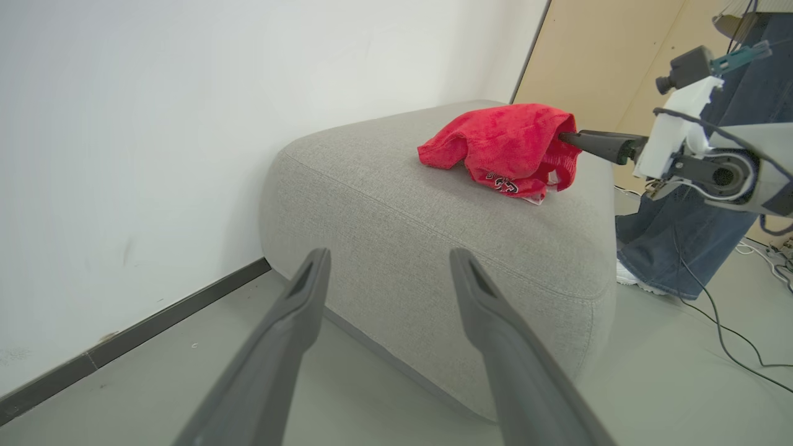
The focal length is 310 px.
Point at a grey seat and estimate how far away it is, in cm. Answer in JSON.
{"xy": [433, 235], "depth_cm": 37.3}
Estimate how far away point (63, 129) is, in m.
0.315
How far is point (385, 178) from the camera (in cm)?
42.3
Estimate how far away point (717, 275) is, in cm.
108.0
